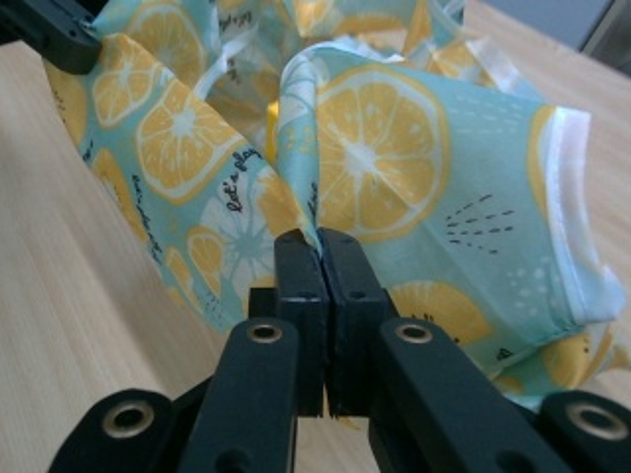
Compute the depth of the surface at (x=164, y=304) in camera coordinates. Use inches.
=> 10.0 inches.
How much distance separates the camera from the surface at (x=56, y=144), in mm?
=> 325 millimetres.
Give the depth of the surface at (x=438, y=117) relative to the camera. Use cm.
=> 14.1 centimetres.
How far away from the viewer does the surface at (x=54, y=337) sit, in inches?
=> 9.2 inches.
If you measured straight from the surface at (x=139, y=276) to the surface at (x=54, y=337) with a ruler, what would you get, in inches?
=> 2.3 inches.
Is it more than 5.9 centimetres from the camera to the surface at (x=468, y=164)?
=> Yep.
